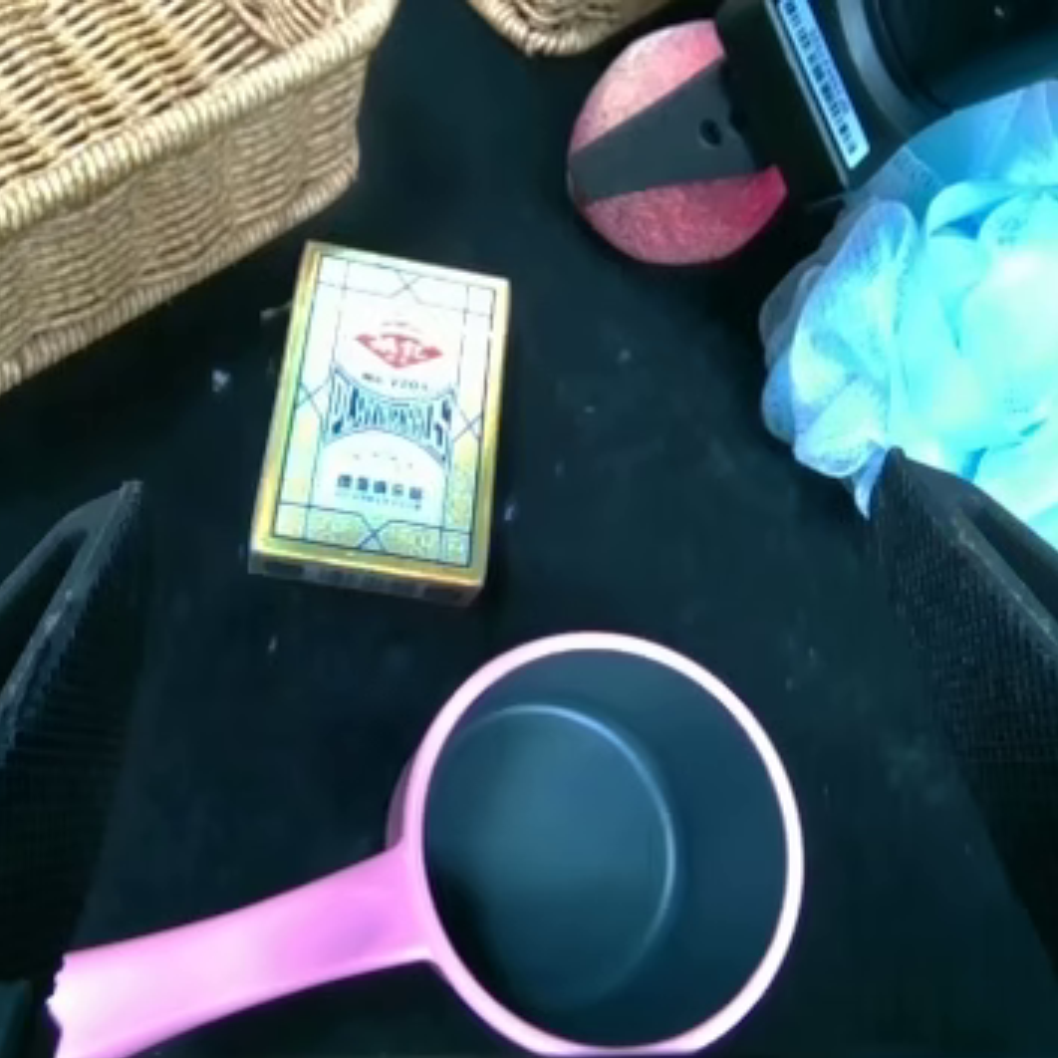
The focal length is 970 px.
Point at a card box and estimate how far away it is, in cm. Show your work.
Position in the image: (381, 419)
Edge pixels: (274, 405), (498, 442)
Size in pixels = sqrt((498 - 274)^2 + (442 - 405)^2) = 227 px
Actual size ≈ 6.1 cm
Distance from the camera = focal length * actual size / size in pixels = 970 * 6.1 / 227 = 26.1 cm
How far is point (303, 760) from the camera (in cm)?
24.3
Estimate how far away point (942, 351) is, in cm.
24.1
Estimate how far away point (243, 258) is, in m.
0.290
